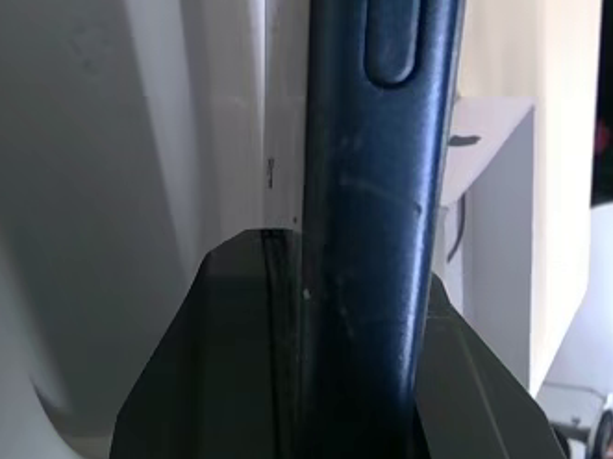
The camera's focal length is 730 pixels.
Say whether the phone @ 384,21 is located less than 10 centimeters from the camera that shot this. yes
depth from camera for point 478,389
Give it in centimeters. 7.1 centimeters
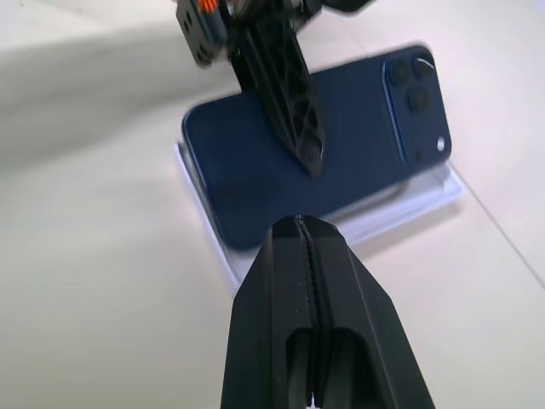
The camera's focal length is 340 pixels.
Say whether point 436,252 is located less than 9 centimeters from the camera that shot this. no
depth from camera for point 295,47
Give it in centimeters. 15.8 centimeters
